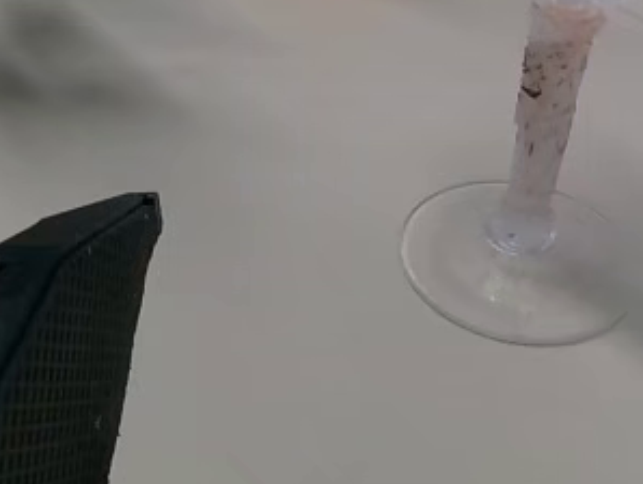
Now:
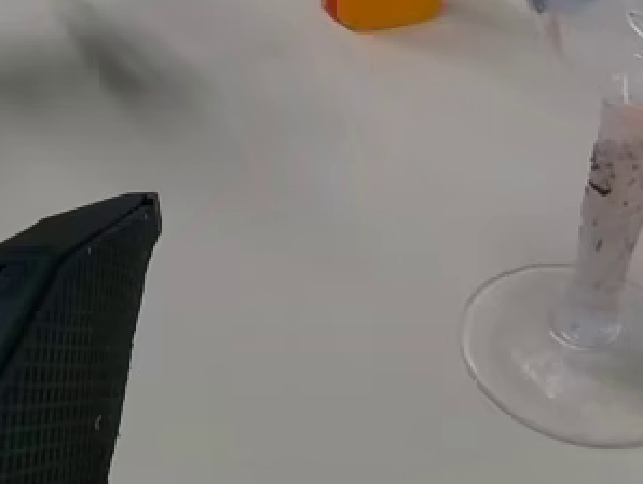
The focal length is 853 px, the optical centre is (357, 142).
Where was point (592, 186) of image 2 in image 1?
[524, 91]
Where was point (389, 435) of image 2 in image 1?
[331, 342]
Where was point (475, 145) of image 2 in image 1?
[413, 75]
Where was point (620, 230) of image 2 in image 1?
[550, 132]
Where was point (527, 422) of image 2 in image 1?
[466, 325]
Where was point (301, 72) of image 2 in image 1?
[238, 10]
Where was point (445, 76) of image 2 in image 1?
[383, 12]
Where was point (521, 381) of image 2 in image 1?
[459, 288]
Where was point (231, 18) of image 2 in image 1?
out of view
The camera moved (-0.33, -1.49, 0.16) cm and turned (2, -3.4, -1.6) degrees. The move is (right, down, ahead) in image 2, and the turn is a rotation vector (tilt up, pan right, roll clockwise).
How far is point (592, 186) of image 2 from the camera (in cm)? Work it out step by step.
Same point in image 1: (524, 91)
Lens distortion: small
Without the rotation = (524, 91) rotated by (-2, 3.4, 1.6) degrees = (578, 126)
Parallax in y = 126 - 186 = -60 px
Pixels from centre = 126 - 142 = -16 px
Depth = (focal length × move down - pixels from centre × move ahead) / parallax = (853 × (-1.49) - (-16) × 0.16) / (-60) = (-1270.97 - (-2.56)) / (-60) = -1268.41 / (-60) = 21.1 cm
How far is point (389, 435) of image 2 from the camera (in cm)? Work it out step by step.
Same point in image 1: (331, 342)
Lens distortion: small
Without the rotation = (331, 342) rotated by (-2, 3.4, 1.6) degrees = (376, 374)
Parallax in y = 374 - 435 = -61 px
Pixels from centre = 374 - 142 = 232 px
Depth = (focal length × move down - pixels from centre × move ahead) / parallax = (853 × (-1.49) - 232 × 0.16) / (-61) = (-1270.97 - 37.12) / (-61) = -1308.09 / (-61) = 21.4 cm
